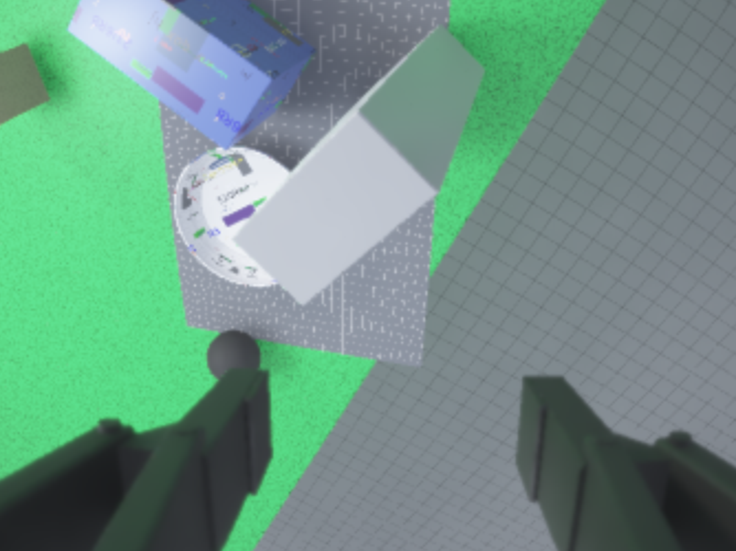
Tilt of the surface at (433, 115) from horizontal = 90°
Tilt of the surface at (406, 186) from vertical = 90°
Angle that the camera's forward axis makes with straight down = 34°
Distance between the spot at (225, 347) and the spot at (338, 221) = 0.373 metres
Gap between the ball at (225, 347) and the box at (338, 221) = 0.252 metres
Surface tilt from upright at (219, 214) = 89°
